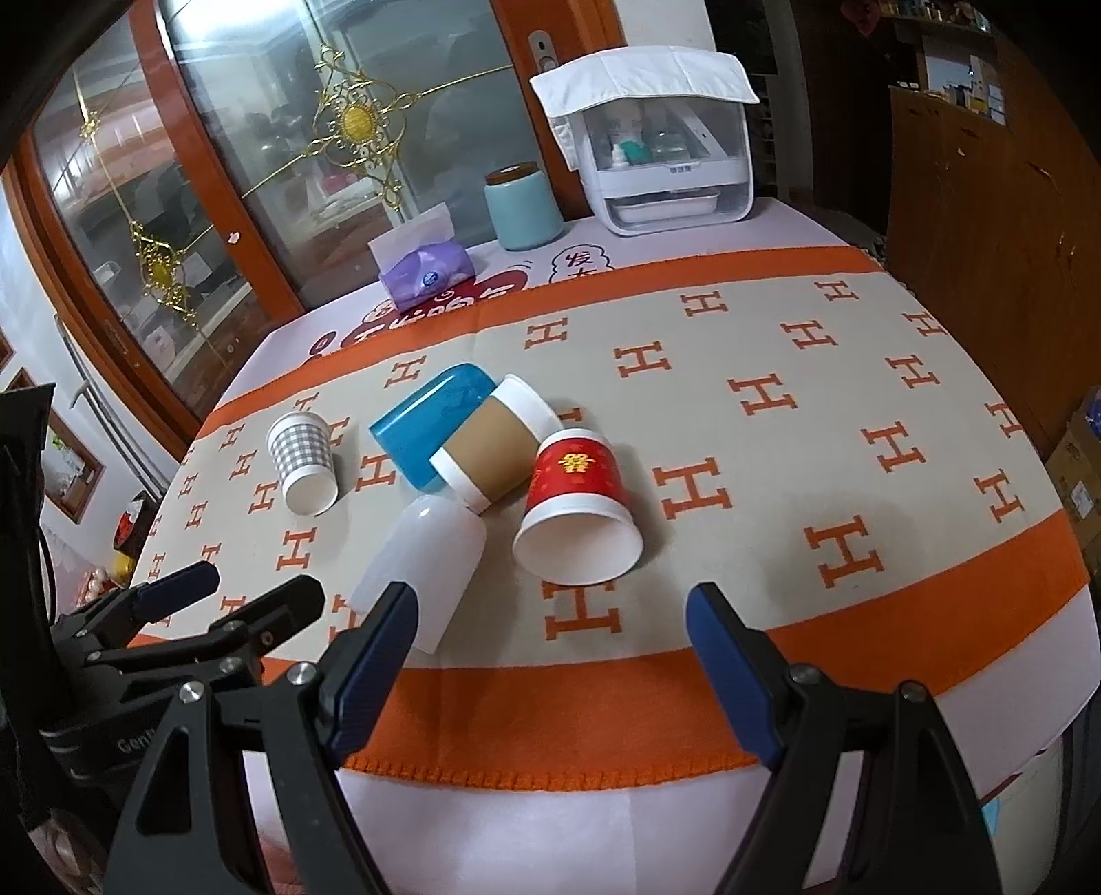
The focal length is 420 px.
To get the blue plastic cup at (414, 430) sharp after focusing on the teal jar, would the focus have to move closer in? -> Yes.
Suppose a depth sensor's output is colored so far things are bright and near things are dark. Which of the teal jar or the blue plastic cup at (414, 430) shows up darker? -> The blue plastic cup.
